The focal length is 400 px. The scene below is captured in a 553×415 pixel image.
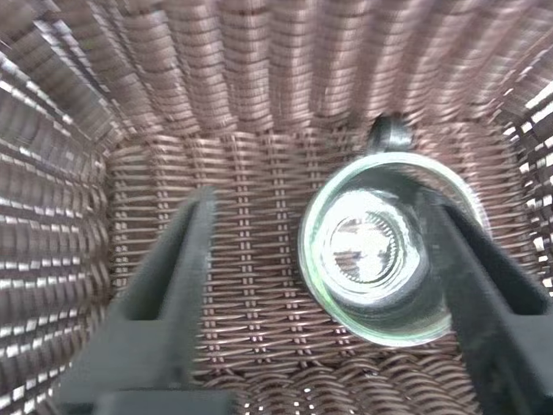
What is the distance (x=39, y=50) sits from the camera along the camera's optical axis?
0.152 m

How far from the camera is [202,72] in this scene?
0.179 meters

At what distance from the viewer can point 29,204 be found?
158 millimetres

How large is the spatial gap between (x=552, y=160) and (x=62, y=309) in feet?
0.833

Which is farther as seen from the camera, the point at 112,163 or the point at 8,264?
the point at 112,163

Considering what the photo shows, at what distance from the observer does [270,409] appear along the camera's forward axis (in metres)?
0.168

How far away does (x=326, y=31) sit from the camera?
164 millimetres

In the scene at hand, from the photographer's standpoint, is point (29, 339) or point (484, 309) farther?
point (29, 339)

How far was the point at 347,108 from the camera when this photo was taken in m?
0.210

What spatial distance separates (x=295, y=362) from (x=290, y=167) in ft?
0.338

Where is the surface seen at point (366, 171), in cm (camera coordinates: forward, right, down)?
(17.9, 4.1, -1.7)

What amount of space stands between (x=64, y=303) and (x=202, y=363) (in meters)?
0.070

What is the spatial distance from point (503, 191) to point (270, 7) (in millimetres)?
165

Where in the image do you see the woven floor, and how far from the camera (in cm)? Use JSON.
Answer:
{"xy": [249, 309], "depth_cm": 20.2}

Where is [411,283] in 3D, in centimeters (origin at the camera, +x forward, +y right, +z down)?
(19.9, 6.9, 3.8)

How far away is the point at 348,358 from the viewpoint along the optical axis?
20.0 cm

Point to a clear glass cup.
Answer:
(377,247)

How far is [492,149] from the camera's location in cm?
22.8

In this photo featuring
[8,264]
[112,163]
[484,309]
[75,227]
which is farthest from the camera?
[112,163]
